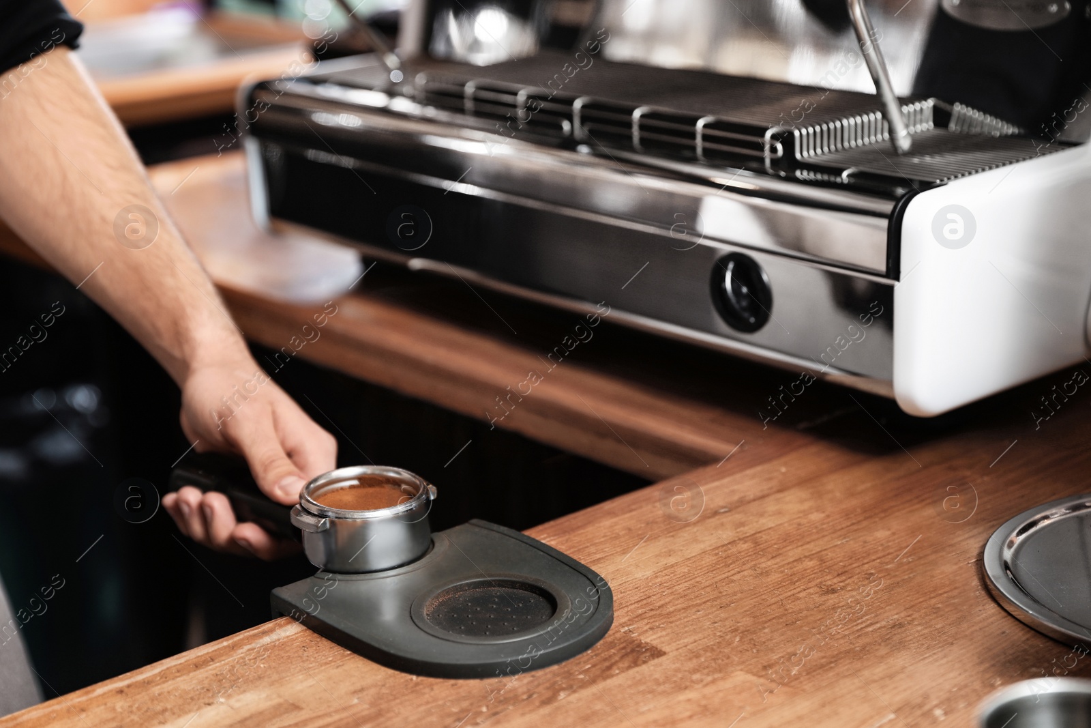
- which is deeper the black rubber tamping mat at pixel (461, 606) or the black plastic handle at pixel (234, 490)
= black plastic handle
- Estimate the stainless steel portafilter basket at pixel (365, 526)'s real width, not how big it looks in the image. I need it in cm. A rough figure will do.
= 7
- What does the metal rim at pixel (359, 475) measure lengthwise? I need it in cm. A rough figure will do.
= 7
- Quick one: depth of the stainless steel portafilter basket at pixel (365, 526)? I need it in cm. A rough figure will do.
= 88
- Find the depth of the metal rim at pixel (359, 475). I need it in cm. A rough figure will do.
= 94
